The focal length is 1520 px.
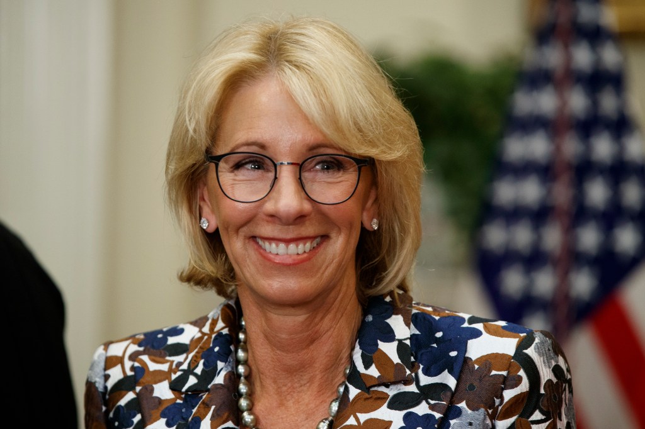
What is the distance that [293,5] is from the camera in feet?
29.4

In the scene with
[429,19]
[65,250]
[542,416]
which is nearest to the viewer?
[542,416]

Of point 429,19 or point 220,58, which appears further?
point 429,19

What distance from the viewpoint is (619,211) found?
6891mm

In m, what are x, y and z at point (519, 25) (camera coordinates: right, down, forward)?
(1.18, -1.14, 9.12)

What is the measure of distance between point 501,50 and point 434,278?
1.43 metres

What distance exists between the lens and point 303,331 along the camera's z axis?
3521mm

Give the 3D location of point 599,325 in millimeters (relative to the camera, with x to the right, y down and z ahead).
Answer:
(1182, 475, 6480)

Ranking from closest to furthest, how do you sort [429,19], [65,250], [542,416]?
[542,416], [65,250], [429,19]

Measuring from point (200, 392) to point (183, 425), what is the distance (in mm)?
151

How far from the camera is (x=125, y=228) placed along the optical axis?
8.34m

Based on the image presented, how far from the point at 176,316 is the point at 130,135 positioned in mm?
1044

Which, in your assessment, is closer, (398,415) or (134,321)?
(398,415)

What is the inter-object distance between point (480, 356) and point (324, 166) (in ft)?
1.76

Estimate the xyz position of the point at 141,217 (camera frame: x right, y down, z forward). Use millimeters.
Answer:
(-996, 16, 8352)

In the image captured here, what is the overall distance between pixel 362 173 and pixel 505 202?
157 inches

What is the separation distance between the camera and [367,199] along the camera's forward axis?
358 cm

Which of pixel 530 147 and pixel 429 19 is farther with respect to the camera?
pixel 429 19

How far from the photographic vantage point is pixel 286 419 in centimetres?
347

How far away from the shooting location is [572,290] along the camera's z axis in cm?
681

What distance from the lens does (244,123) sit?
3.33m

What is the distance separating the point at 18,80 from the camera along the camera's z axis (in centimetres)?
690

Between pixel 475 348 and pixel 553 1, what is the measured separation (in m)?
4.30
